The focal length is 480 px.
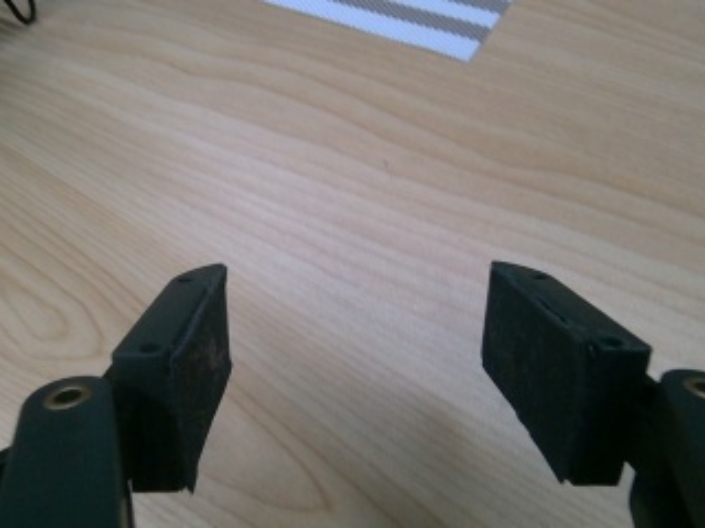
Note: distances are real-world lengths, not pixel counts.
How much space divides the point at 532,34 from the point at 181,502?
8.40 inches

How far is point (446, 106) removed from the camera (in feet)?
0.60

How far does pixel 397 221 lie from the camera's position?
0.15 m

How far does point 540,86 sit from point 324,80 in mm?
83

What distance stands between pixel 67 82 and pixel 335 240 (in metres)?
0.14

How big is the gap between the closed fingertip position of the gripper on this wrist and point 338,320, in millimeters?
27

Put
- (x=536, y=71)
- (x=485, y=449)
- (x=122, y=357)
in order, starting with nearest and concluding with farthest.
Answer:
(x=122, y=357)
(x=485, y=449)
(x=536, y=71)

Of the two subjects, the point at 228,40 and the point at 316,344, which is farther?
the point at 228,40

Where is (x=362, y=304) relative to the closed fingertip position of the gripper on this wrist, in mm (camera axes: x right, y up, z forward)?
(2, -5, 27)

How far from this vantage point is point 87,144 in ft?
0.58

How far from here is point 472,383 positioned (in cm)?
12.8

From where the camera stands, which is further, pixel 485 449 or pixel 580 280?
pixel 580 280

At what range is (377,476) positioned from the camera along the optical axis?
0.12m

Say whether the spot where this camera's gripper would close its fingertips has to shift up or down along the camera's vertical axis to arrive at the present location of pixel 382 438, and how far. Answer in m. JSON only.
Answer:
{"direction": "down", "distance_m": 0.037}

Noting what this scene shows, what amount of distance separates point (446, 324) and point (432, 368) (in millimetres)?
14

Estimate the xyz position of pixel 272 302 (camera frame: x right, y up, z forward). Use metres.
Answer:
(-0.024, -0.011, 0.140)

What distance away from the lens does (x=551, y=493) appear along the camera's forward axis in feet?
0.37

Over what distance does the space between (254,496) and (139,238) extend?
0.09 m

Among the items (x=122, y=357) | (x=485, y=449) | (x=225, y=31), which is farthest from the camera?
(x=225, y=31)

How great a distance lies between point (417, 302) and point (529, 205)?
0.168 feet

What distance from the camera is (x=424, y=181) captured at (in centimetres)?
16.4

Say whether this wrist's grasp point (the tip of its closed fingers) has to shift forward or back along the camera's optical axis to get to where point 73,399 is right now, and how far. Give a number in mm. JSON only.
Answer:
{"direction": "back", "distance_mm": 51}

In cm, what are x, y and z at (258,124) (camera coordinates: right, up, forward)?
(-3.6, 5.3, 18.0)

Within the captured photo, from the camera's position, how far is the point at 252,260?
14.8cm

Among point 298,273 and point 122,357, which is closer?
point 122,357

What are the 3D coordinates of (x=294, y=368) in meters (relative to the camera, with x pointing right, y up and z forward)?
(-0.016, -0.029, 0.130)

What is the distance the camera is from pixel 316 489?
0.375 feet
